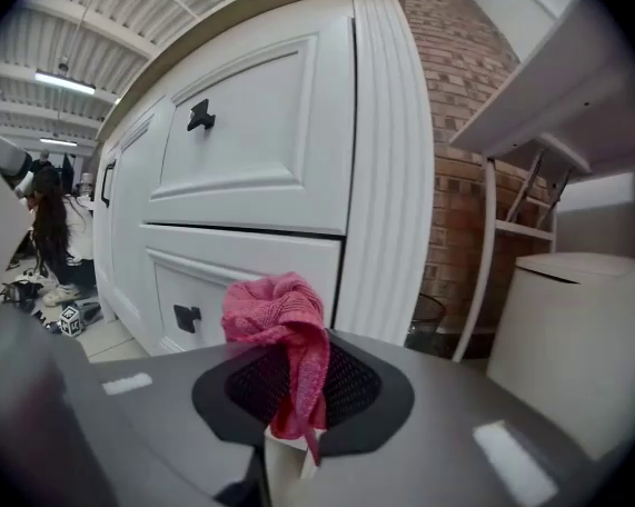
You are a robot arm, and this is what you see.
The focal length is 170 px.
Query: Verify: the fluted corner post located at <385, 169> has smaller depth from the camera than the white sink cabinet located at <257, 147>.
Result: yep
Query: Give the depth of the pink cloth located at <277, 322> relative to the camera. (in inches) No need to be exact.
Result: roughly 3 inches
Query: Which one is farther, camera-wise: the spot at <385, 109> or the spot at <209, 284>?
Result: the spot at <209, 284>
